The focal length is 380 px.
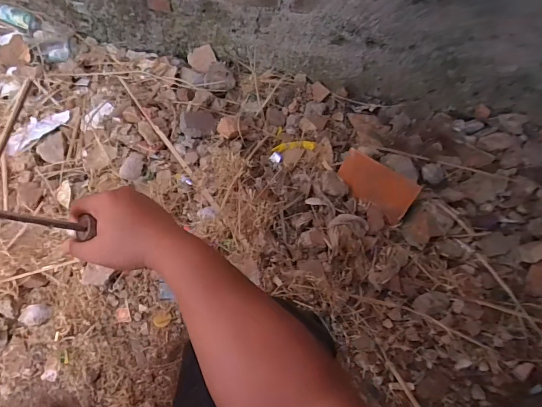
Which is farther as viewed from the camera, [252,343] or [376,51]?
[376,51]

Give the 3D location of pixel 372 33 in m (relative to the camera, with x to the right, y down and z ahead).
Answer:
(0.298, -0.498, 1.107)

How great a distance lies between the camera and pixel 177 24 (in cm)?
117.7

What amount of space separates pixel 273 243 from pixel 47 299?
514 millimetres

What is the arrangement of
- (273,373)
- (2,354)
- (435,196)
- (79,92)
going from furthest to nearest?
1. (79,92)
2. (435,196)
3. (2,354)
4. (273,373)

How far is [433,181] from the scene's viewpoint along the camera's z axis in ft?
3.51

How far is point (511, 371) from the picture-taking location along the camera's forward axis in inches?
33.30

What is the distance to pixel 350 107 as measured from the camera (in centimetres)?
121.1

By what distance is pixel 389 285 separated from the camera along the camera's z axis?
899 millimetres

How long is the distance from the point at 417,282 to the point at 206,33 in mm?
947

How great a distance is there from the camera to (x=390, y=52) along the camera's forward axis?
1153mm

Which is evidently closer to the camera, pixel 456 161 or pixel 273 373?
pixel 273 373

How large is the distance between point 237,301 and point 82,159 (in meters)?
0.82

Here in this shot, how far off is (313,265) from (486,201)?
0.57 metres

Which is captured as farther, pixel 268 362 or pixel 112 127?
pixel 112 127

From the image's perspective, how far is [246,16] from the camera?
1122 millimetres

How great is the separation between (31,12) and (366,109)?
3.728 feet

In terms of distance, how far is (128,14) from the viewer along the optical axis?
1.16m

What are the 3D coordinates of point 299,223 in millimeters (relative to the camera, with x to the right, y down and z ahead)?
(68, 48, 920)

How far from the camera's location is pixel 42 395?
74.7 centimetres

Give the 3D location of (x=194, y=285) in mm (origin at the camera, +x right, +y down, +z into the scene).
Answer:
(-76, 81, 375)

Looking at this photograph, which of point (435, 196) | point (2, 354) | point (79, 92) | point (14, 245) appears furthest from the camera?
point (79, 92)

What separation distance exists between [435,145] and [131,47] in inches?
40.58
